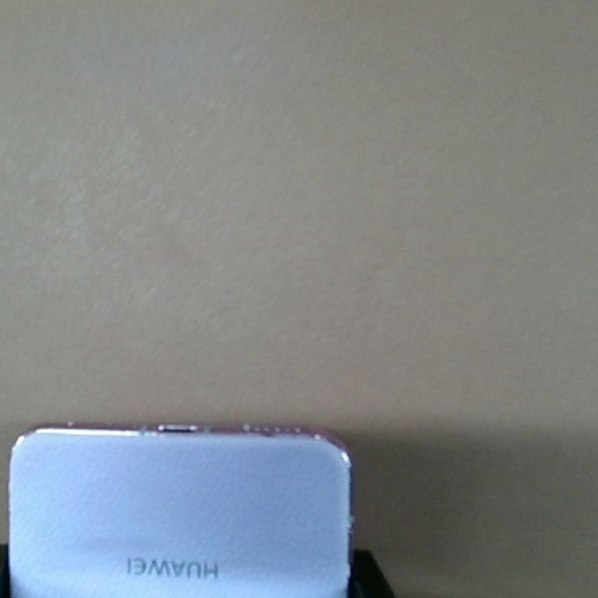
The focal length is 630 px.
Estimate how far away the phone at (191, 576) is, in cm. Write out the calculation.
Real size ≈ 7.1 cm
Edge pixels: (10, 576), (347, 576)
Apparent size = 347 - 10 = 337 px
Depth = focal length · real size / apparent size = 630 · 7.1 / 337 = 13.3 cm
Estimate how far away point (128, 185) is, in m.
0.154
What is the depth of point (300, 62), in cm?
15.1
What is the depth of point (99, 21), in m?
0.154
